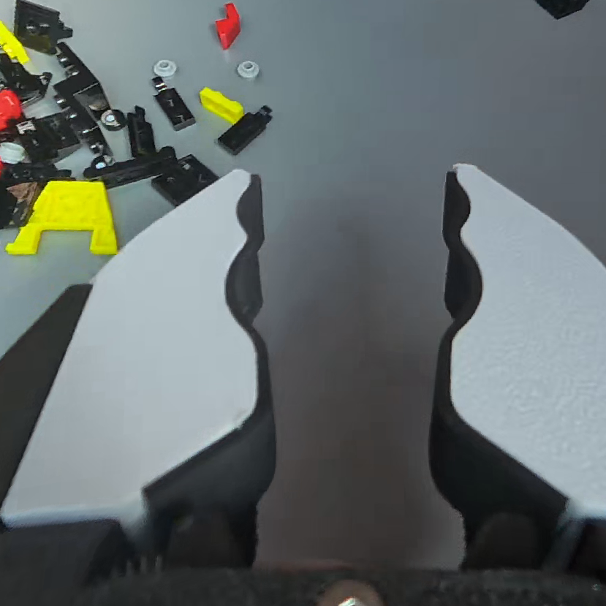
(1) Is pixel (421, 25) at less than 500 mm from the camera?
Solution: Yes
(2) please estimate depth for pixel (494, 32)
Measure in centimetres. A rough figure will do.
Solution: 22 cm
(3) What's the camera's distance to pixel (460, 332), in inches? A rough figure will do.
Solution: 3 in
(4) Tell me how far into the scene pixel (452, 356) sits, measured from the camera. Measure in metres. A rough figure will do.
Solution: 0.08 m
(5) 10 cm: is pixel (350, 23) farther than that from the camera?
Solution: Yes
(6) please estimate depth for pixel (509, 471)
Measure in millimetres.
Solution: 68 mm
